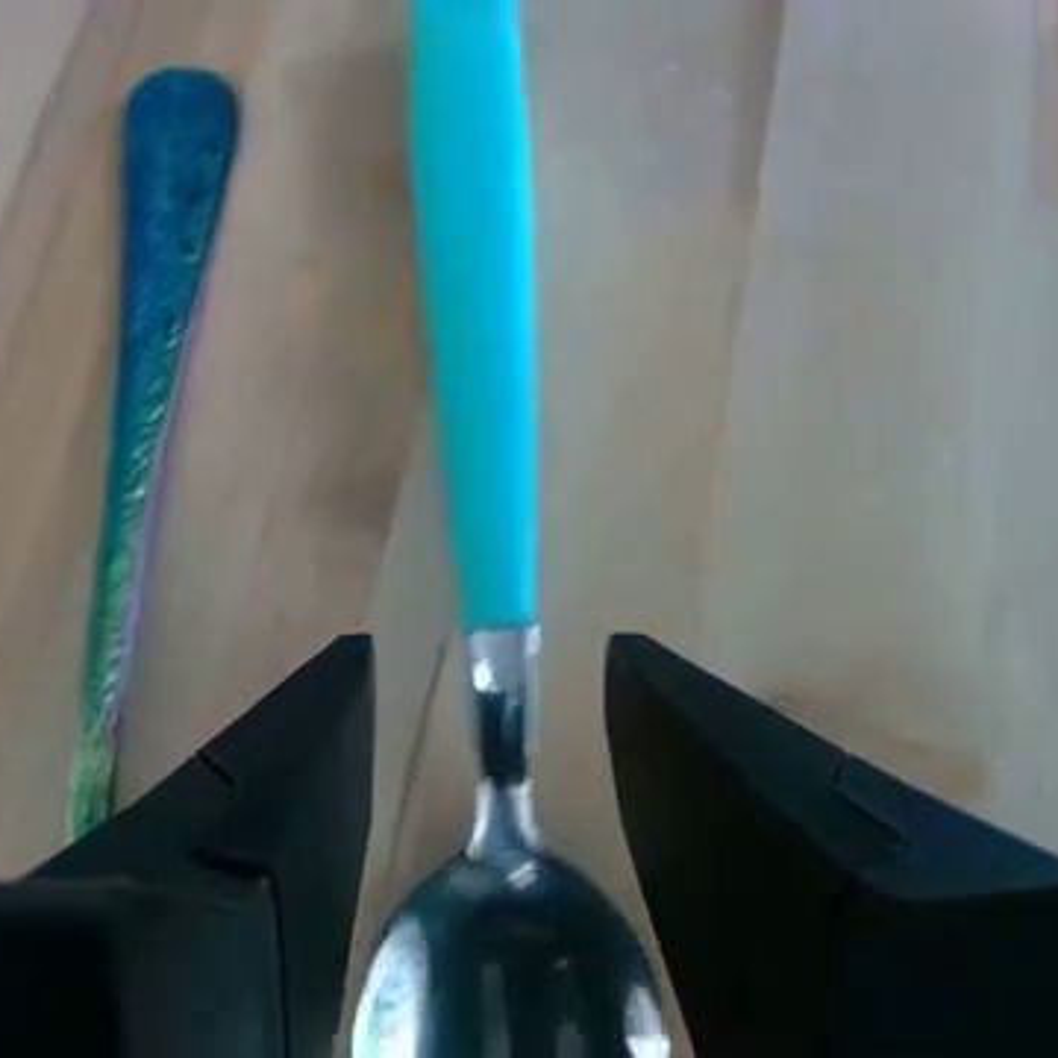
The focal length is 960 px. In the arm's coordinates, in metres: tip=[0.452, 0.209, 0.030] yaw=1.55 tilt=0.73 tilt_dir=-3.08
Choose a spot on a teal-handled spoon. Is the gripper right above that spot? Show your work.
Teal-handled spoon: at (480, 498)
Where the gripper would land: (512, 708)
Offset right in the image ~ -0.004 m
Offset up in the image ~ 0.026 m
Image right, in the arm's axes = (cos(yaw), sin(yaw)) = (cos(1.55), sin(1.55)) = (0.021, 1.000)
Image up, in the arm's axes = (-sin(yaw), cos(yaw)) = (-1.000, 0.021)
Move = offset right * image right + offset up * image up = -0.004 * (0.021, 1.000) + 0.026 * (-1.000, 0.021) = (-0.026, -0.003) m
Target = tip + move = (0.452, 0.209) + (-0.026, -0.003) = (0.426, 0.206) m
Length of the move = sqrt((-0.026)**2 + (-0.003)**2) = 0.026 m
Lined up (within 0.02 m)? 0.026 >= 0.02, so no
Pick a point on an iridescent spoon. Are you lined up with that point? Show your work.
Iridescent spoon: at (139, 445)
Where the gripper would land: (512, 708)
Offset right in the image ~ -0.053 m
Offset up in the image ~ 0.039 m
Image right, in the arm's axes = (cos(yaw), sin(yaw)) = (cos(1.55), sin(1.55)) = (0.021, 1.000)
Image up, in the arm's axes = (-sin(yaw), cos(yaw)) = (-1.000, 0.021)
Move = offset right * image right + offset up * image up = -0.053 * (0.021, 1.000) + 0.039 * (-1.000, 0.021) = (-0.040, -0.052) m
Target = tip + move = (0.452, 0.209) + (-0.040, -0.052) = (0.412, 0.157) m
Length of the move = sqrt((-0.040)**2 + (-0.052)**2) = 0.066 m
Lined up (within 0.02 m)? 0.066 >= 0.02, so no
